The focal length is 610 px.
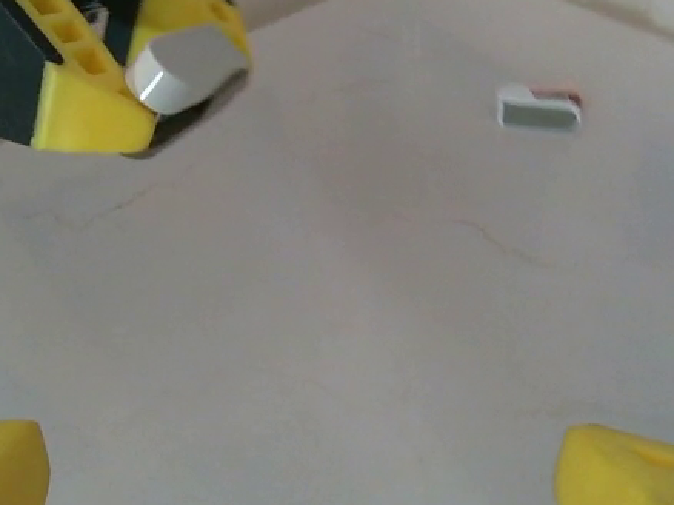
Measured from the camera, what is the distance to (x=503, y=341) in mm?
382

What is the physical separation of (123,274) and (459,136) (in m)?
0.301

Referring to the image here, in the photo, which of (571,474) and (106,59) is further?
(106,59)

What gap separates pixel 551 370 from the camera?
365 millimetres

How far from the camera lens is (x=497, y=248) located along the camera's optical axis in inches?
17.01

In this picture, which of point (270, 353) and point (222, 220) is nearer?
point (270, 353)

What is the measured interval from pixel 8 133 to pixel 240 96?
17.07 inches

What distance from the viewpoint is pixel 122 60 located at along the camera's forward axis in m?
0.255

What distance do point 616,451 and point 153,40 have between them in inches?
6.94

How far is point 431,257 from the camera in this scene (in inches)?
17.12

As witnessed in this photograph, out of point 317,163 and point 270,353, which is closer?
point 270,353

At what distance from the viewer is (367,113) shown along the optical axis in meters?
0.565

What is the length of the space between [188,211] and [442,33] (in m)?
0.339

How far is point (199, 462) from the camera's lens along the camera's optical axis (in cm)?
35.2

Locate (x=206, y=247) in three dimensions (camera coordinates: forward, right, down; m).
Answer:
(0.472, -0.103, -0.004)

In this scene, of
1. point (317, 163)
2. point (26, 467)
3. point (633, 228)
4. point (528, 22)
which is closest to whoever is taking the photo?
point (26, 467)

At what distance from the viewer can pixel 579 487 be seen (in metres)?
0.090

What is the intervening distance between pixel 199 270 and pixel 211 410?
0.397 feet

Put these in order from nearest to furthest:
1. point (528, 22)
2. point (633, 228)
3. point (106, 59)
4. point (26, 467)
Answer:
point (26, 467), point (106, 59), point (633, 228), point (528, 22)

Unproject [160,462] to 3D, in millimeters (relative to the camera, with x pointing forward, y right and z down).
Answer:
(355, -105, 125)

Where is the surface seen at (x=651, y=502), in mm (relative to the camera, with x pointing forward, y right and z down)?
(74, 37, 29)

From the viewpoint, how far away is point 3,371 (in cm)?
41.5

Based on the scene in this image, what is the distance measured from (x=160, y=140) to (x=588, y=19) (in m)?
0.554
